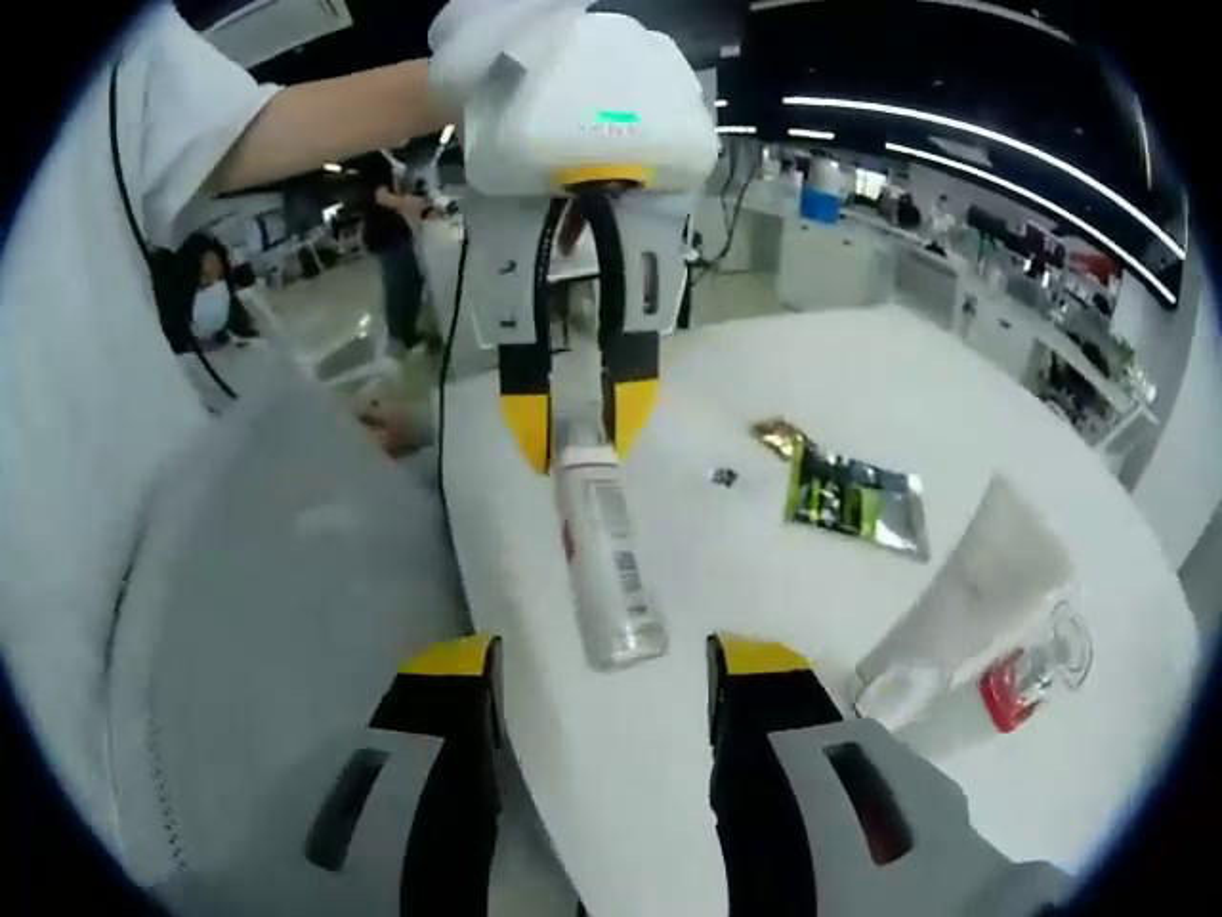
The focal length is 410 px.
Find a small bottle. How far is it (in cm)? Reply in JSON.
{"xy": [621, 629], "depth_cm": 13.2}
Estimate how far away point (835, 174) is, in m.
2.078
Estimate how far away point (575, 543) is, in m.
0.154
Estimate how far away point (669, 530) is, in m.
0.337
